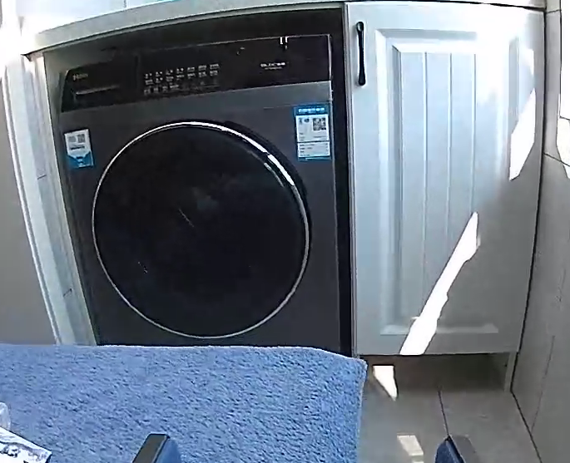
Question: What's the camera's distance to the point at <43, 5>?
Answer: 107.3 cm

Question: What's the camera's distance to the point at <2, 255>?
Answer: 107.8 cm

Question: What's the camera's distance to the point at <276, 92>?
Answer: 96.7 cm

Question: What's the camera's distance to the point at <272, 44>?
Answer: 95.4 cm

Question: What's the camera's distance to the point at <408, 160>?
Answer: 100.9 cm

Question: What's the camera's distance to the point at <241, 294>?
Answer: 108.5 cm

